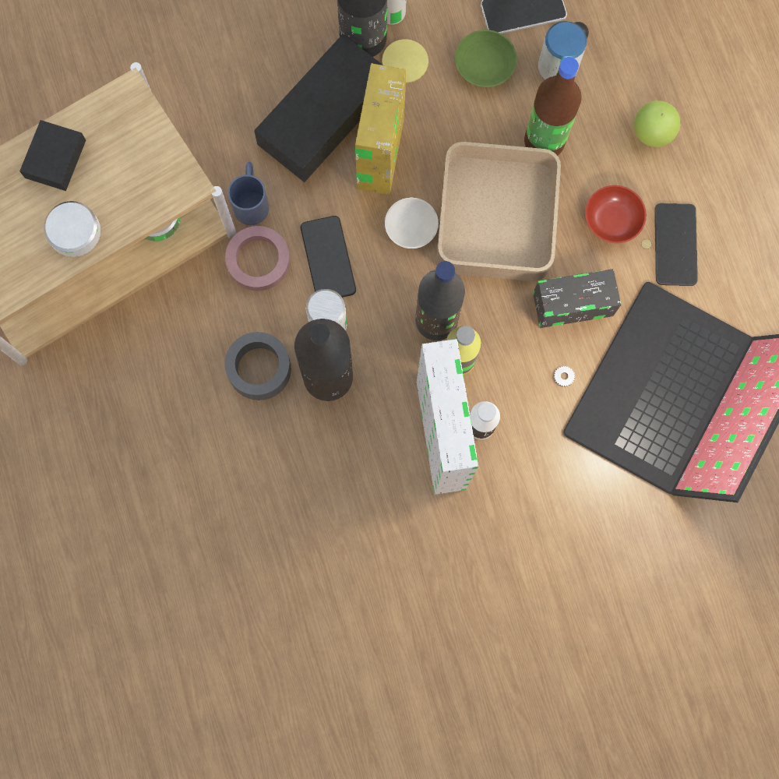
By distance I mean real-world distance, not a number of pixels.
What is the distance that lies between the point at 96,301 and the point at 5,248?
0.230 meters

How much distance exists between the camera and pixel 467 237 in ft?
7.406

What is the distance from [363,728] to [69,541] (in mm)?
591

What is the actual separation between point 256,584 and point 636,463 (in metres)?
0.685

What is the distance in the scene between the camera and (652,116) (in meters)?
2.232

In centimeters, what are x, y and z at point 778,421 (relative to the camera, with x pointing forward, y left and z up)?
(200.1, -62.0, -5.0)

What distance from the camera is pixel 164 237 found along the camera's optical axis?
87.51 inches

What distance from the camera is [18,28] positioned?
2.335 meters

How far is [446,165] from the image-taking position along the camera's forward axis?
2224 millimetres

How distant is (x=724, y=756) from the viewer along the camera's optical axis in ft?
6.838

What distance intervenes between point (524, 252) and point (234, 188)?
52.8 cm

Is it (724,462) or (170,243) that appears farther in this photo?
(170,243)

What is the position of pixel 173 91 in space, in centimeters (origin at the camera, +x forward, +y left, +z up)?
(231.3, 39.8, 54.9)

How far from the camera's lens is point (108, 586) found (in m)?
2.132

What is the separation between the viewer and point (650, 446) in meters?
2.175

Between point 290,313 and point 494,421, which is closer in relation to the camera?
point 494,421

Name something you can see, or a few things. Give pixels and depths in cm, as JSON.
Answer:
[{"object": "phone", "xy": [328, 255], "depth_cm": 224.3}, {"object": "bowl", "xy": [411, 223], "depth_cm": 226.1}]
